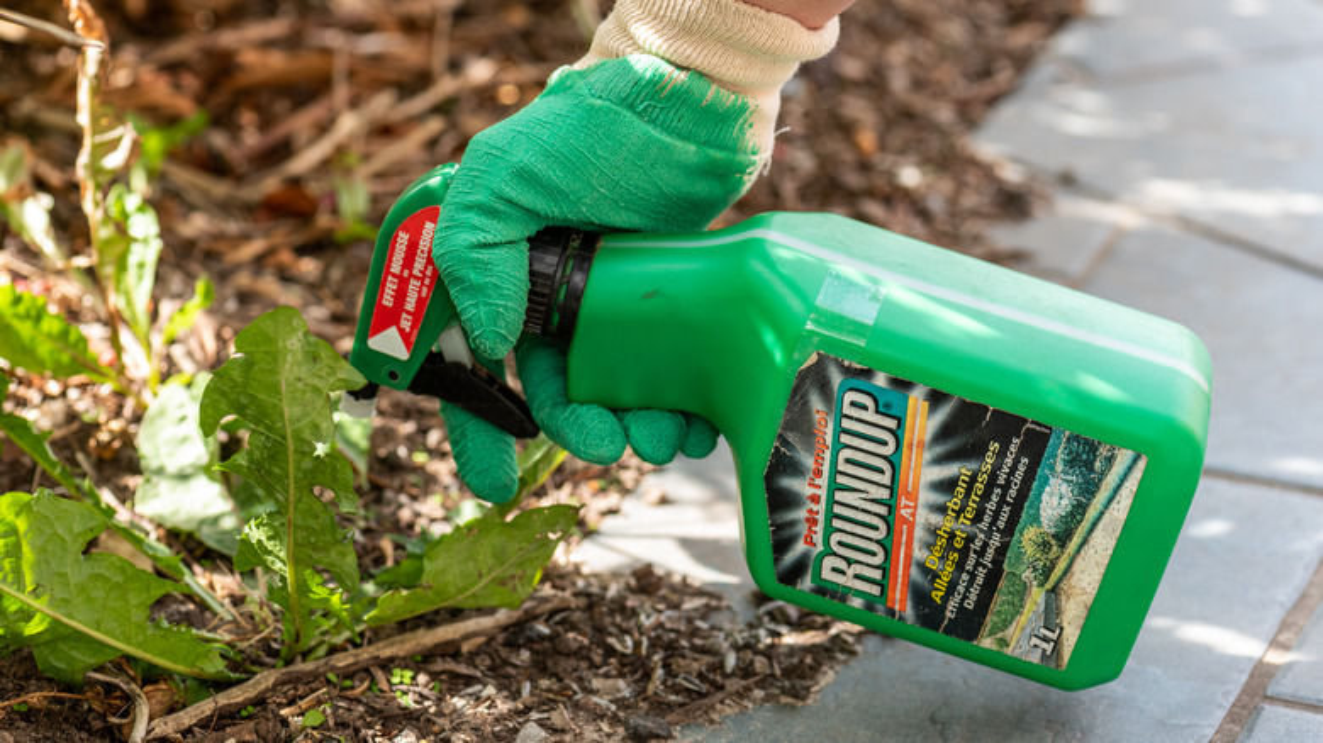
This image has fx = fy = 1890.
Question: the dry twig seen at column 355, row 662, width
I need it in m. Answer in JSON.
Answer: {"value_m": 0.006}

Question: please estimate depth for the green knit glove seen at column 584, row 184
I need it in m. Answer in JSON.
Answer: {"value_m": 0.601}

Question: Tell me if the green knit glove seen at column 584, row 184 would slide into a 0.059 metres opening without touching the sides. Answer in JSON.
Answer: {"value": false}

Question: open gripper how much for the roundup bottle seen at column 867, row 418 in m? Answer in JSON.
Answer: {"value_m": 0.118}

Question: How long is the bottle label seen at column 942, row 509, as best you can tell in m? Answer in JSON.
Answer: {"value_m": 0.109}

